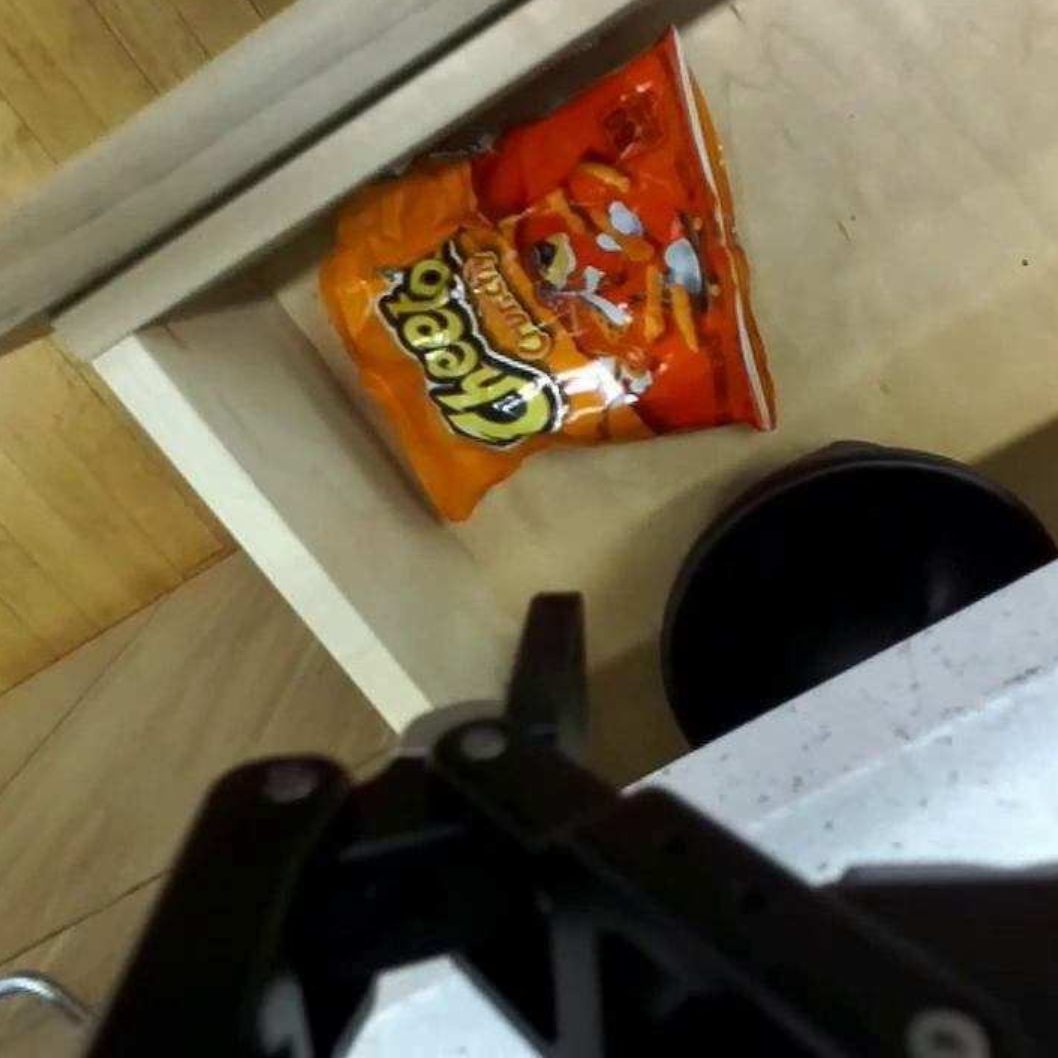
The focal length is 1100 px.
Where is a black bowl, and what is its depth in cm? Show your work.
Location: (836, 579)
Endpoints: (661, 649), (983, 479)
Span in pixels = √((983 − 661)² + (649 − 479)²) = 364 px
Real span ≈ 10.5 cm
Depth = focal length × real span / span in pixels = 1100 × 10.5 / 364 = 31.7 cm
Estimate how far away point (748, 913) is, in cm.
8.4
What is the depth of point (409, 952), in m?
0.117
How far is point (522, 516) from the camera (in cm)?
36.5
